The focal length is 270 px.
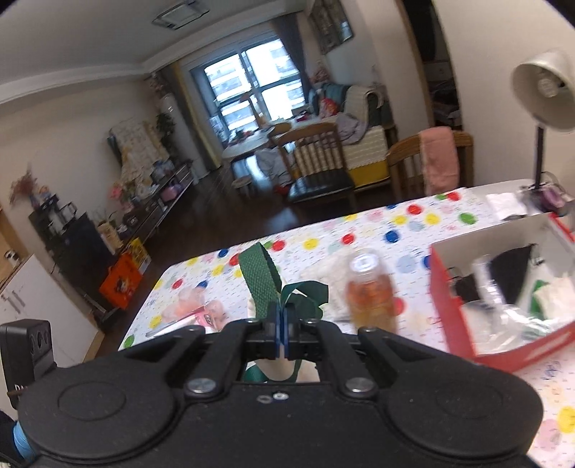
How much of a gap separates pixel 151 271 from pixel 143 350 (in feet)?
8.801

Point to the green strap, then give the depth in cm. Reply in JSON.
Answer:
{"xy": [260, 279], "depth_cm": 17.9}

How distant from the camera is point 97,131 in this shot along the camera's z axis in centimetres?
251.6

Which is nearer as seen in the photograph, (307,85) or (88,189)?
(88,189)

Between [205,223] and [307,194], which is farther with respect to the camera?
[205,223]

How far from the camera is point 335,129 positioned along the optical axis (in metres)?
1.623

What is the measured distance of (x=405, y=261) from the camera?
1.617 feet

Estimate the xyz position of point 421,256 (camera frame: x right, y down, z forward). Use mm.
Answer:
(275, 25, 485)

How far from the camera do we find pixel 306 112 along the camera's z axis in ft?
12.605

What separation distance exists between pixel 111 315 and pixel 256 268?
2.353 metres

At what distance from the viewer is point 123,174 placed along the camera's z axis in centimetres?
288.2

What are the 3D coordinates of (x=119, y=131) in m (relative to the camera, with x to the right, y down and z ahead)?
(-2.160, -1.480, 2.837)

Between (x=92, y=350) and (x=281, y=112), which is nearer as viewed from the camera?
(x=92, y=350)

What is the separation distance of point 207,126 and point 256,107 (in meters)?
0.923

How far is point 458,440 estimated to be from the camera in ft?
0.112

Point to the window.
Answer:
(252, 86)

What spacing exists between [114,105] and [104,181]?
1283mm

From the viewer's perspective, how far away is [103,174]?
8.403ft

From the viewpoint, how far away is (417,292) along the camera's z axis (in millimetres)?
425
